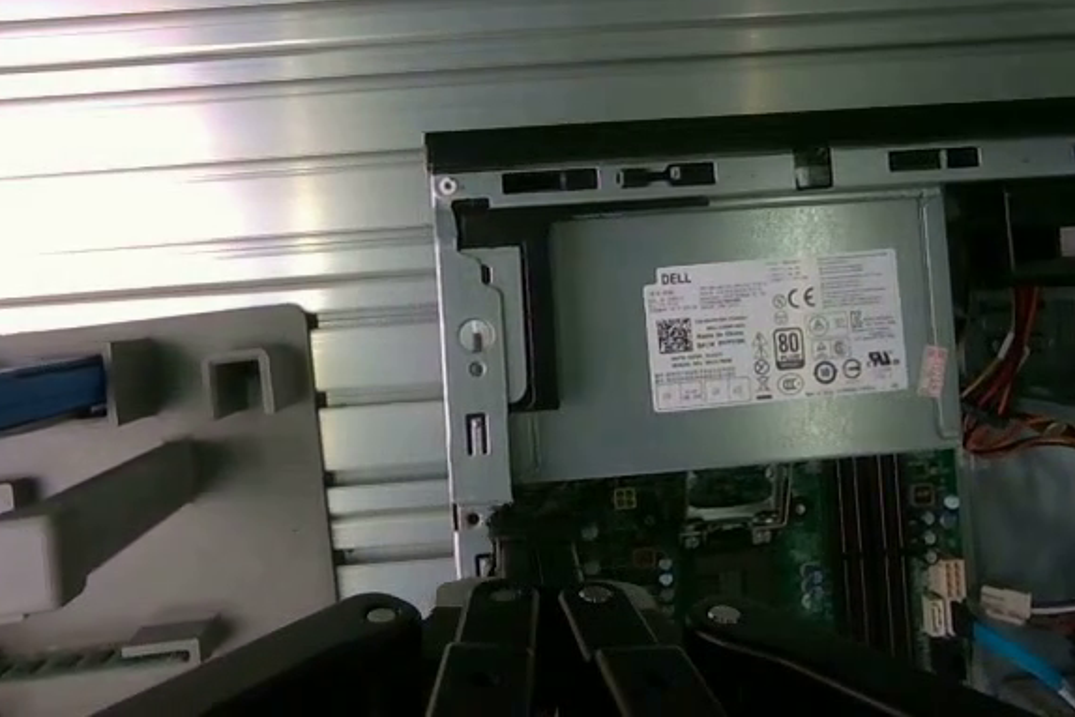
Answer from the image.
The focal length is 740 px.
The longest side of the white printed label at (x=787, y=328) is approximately 7.6 centimetres.
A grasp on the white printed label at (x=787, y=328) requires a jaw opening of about 4.2 centimetres.
